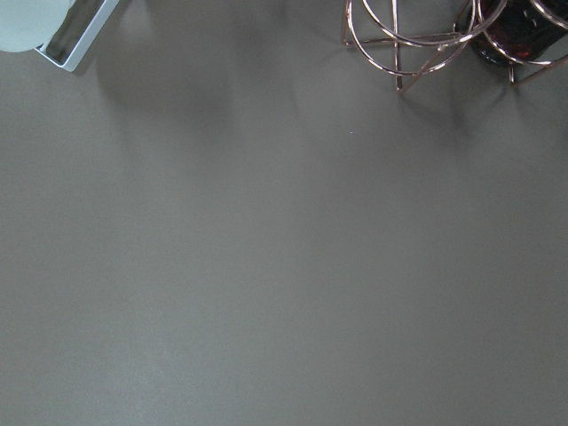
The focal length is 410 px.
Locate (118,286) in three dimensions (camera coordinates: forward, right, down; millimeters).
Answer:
(376, -151, 65)

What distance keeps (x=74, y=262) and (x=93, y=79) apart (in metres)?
0.166

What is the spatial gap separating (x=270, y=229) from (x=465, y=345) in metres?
0.194

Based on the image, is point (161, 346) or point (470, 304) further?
point (161, 346)

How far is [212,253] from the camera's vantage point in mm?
366

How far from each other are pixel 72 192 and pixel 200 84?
0.152 m

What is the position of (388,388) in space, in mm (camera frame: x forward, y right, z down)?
(359, 90, 150)

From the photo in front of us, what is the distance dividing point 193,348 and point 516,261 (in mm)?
289

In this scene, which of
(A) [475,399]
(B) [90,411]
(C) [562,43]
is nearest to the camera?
(C) [562,43]

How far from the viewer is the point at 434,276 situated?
350 millimetres

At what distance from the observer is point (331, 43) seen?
0.345m

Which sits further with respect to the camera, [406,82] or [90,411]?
[90,411]

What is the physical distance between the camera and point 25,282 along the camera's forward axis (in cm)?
38.5

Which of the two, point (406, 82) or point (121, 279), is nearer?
point (406, 82)

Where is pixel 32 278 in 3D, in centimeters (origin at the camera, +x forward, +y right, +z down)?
(38.4, -23.5, 5.9)

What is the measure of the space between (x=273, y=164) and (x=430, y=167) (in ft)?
0.432

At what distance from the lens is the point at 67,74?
1.207ft

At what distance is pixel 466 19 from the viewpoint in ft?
1.056

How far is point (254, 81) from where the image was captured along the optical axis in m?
0.353

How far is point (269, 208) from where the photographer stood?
14.13 inches

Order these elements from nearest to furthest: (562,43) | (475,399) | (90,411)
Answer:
1. (562,43)
2. (475,399)
3. (90,411)

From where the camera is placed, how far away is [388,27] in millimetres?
339

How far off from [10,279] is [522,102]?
478mm
